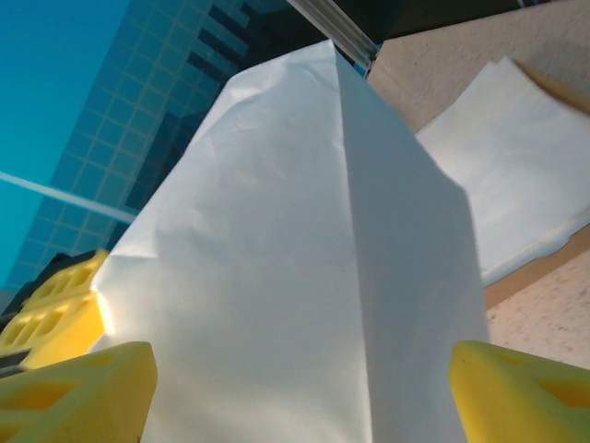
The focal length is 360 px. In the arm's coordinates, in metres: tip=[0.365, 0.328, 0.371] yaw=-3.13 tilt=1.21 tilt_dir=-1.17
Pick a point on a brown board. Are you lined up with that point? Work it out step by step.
Brown board: at (533, 277)
Spot straight below the gripper: right of the picture
Gap right in the picture ≈ -0.003 m
Gap up in the picture ≈ 0.133 m
Picture right, in the arm's axes = (cos(yaw), sin(yaw)) = (cos(-3.13), sin(-3.13)) = (-1.000, -0.012)
Picture up, in the arm's axes = (-sin(yaw), cos(yaw)) = (0.012, -1.000)
Move = gap right * picture right + gap up * picture up = -0.003 * (-1.000, -0.012) + 0.133 * (0.012, -1.000) = (0.005, -0.133) m
Target = tip + move = (0.365, 0.328) + (0.005, -0.133) = (0.370, 0.195) m
Length of the move = sqrt(0.005^2 + (-0.133)^2) = 0.133 m
Lined up (within 0.02 m)? 0.133 >= 0.02, so no
